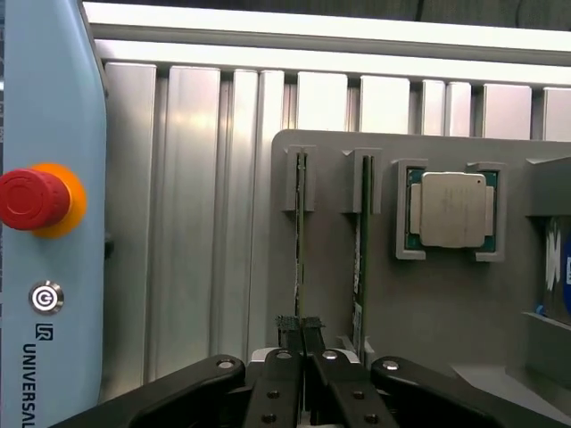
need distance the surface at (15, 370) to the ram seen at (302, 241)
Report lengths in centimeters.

approx. 16.4 centimeters

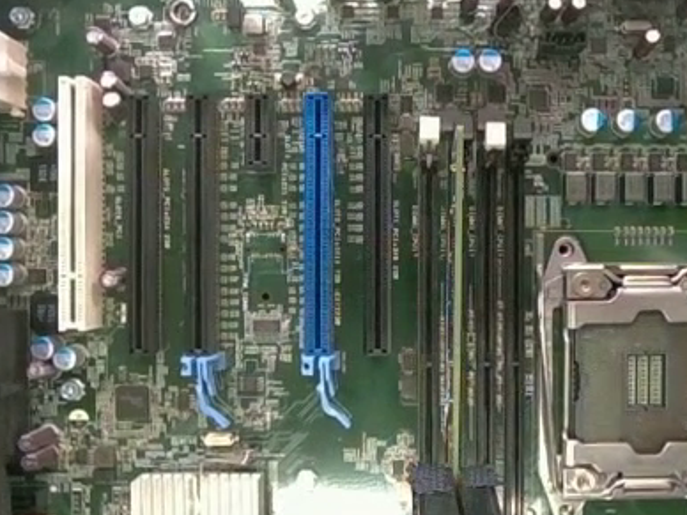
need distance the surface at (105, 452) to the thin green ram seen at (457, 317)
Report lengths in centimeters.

approx. 13.4 centimeters

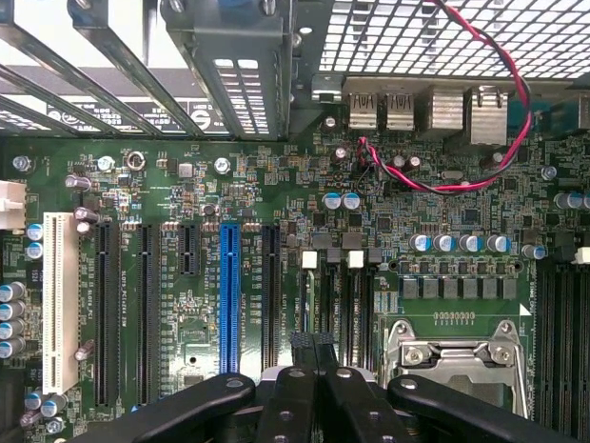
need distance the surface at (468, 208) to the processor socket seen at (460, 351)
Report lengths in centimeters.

approx. 7.4 centimeters

